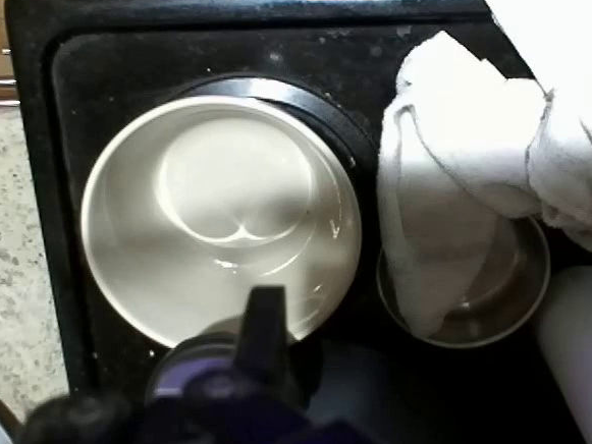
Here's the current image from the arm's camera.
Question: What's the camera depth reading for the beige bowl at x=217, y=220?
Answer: 502 millimetres.

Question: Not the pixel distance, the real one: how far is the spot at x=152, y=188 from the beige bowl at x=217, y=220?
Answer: 47 millimetres.

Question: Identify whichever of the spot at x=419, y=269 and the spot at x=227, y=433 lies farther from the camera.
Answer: The spot at x=419, y=269.

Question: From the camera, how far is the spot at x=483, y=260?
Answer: 478 millimetres.

